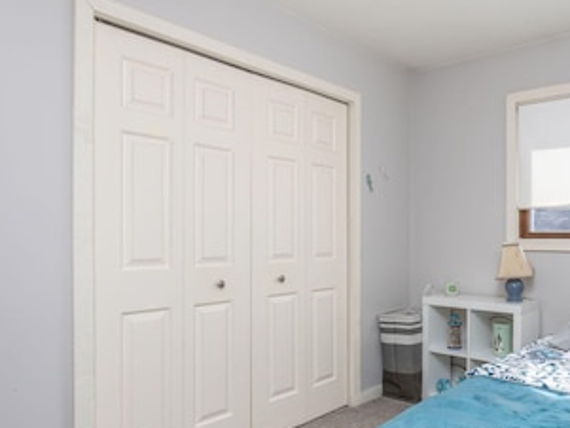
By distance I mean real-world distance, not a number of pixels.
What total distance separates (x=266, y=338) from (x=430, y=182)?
1.73m

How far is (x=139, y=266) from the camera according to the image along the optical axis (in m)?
2.41

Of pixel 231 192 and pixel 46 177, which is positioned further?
pixel 231 192

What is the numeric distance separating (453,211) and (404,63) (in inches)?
48.2

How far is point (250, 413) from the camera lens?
2.75 metres

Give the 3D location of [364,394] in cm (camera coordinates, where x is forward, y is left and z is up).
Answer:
(328, -59, -129)

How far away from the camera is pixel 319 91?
315 centimetres

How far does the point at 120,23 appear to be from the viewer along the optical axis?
2.40 metres

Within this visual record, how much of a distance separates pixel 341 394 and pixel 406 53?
2494 millimetres

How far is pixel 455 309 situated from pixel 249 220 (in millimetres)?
1566

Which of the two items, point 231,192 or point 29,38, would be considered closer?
point 29,38

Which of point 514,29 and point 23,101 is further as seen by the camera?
point 514,29

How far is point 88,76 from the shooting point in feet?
7.45

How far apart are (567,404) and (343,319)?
1846 millimetres

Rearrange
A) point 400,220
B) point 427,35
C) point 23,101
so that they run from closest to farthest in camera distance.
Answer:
1. point 23,101
2. point 427,35
3. point 400,220

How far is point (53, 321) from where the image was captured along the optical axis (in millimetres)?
2164

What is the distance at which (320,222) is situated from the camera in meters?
3.16

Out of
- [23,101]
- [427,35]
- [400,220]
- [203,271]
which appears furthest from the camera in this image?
[400,220]

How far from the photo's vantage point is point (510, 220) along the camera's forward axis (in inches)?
118

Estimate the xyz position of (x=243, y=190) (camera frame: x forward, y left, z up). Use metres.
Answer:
(2.77, 0.19, 0.13)

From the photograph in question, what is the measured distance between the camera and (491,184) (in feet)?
10.3

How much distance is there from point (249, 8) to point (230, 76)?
15.6 inches

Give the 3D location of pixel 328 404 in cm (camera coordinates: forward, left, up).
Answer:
(313, -32, -128)
